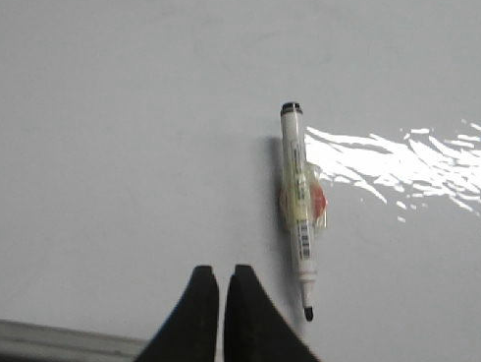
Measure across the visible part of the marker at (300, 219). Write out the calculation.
Physical size ≈ 13.9 cm
Edges: (290, 102), (309, 321)
Size in the image = √((309 − 290)² + (321 − 102)²) = 220 px
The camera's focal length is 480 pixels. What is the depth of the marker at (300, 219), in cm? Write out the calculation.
Distance = focal length × physical size ÷ size in the image = 480 × 13.9 ÷ 220 = 30.3 cm
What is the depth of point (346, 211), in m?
0.33
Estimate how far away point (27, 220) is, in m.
0.32
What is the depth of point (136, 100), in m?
0.36
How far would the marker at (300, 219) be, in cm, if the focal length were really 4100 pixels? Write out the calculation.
Distance = focal length × physical size ÷ size in the image = 4100 × 13.9 ÷ 220 = 259.0 cm
